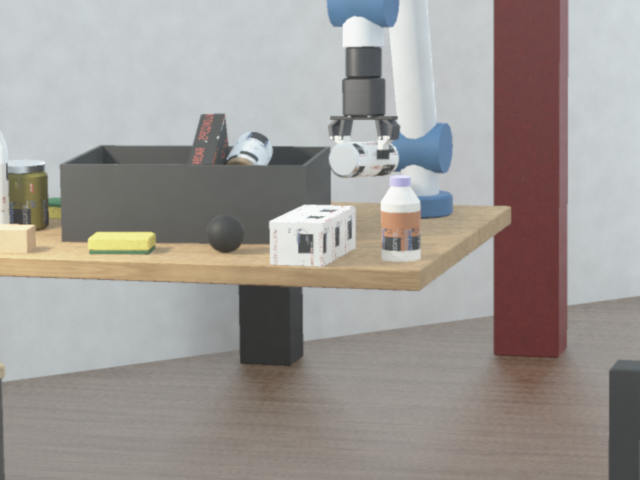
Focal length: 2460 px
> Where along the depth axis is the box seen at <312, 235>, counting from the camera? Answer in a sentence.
That's 3.50 meters.
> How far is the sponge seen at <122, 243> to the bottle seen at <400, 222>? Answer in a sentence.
I'd say 0.42 meters.
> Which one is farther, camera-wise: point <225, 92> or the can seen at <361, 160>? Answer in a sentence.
That's point <225, 92>.
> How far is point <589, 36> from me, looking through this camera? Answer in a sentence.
It's roughly 7.88 meters from the lens.
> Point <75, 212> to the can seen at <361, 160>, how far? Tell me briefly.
Approximately 0.45 meters.
